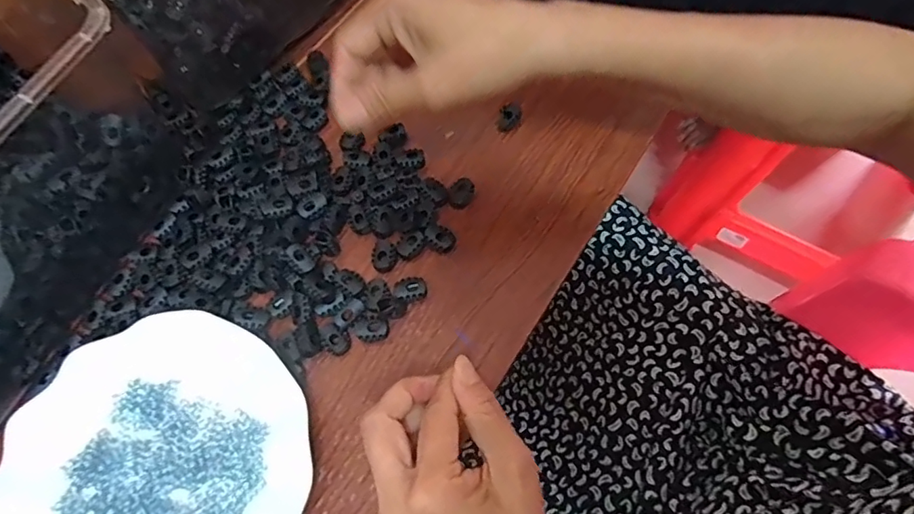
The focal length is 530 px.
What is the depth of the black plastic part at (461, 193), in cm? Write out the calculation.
Opposite edges: (462, 177), (462, 209)
True span ≈ 2.3 cm
Span in the image = 209 − 177 = 32 px
Depth = focal length × true span ÷ span in the image = 530 × 2.3 ÷ 32 = 38.1 cm
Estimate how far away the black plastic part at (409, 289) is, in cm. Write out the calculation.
Opposite edges: (392, 290), (427, 290)
True span ≈ 2.5 cm
Span in the image = 427 − 392 = 35 px
Depth = focal length × true span ÷ span in the image = 530 × 2.5 ÷ 35 = 37.9 cm
